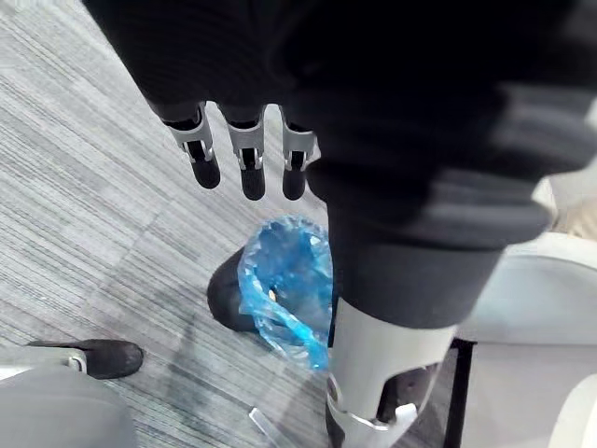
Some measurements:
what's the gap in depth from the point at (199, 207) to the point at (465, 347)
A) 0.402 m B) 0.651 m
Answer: A) 0.402 m
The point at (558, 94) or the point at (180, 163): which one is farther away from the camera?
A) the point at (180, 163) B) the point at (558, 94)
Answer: A) the point at (180, 163)
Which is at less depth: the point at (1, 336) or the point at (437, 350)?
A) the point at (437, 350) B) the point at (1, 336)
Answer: A) the point at (437, 350)
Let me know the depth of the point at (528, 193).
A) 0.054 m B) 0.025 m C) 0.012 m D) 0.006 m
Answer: A) 0.054 m
